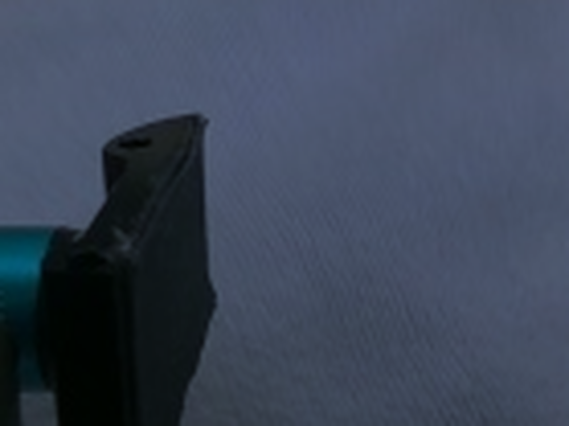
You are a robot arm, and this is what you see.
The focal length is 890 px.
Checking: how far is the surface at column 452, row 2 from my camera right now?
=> Around 23.5 cm
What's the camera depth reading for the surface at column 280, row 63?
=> Around 22.4 cm
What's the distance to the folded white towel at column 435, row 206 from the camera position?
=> Around 21.0 cm
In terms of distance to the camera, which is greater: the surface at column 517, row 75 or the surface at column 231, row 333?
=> The surface at column 517, row 75
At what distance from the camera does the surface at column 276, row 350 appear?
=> Around 19.3 cm
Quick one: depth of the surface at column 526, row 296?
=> Around 20.2 cm
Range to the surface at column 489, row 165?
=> Around 21.5 cm
